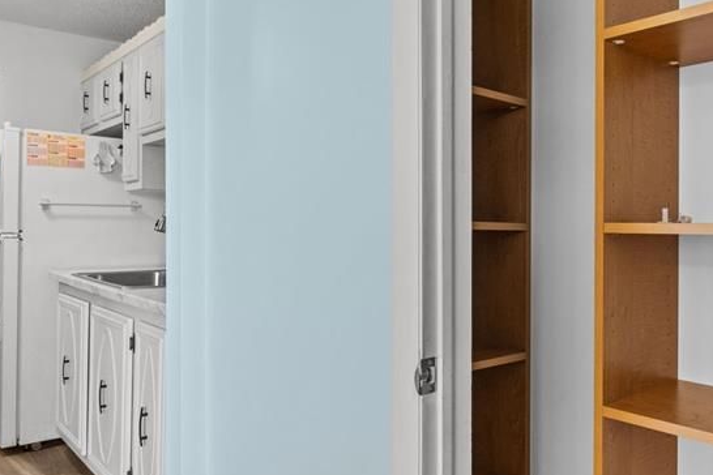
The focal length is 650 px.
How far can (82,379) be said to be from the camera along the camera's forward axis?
3288mm

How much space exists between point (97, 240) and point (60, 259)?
23 cm

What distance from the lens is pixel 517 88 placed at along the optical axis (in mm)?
1733

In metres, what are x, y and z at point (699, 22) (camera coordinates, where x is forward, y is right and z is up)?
(1.01, 0.57, 0.35)

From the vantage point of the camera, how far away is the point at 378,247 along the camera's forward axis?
109cm

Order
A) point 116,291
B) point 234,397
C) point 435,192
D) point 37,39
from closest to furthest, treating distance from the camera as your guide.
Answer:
point 435,192 < point 234,397 < point 116,291 < point 37,39

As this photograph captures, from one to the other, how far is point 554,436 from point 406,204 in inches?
37.5

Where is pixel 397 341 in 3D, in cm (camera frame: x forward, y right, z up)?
(104, 7, -17)

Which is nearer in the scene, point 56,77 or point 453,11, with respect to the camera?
point 453,11

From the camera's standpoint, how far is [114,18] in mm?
4451

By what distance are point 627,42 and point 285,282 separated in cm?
81

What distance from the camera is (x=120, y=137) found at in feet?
14.3

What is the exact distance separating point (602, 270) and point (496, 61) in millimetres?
883

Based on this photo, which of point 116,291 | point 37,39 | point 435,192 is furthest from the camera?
point 37,39

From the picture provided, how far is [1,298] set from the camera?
3774mm

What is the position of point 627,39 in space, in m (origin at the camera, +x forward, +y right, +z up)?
(1.12, 0.49, 0.36)

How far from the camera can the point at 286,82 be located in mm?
1358

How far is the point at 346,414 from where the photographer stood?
1.17 metres

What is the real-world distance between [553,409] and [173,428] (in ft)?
3.27

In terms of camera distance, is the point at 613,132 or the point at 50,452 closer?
the point at 613,132

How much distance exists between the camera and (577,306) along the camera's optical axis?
62.4 inches

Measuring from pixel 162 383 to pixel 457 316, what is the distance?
153cm

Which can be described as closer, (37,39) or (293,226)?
(293,226)
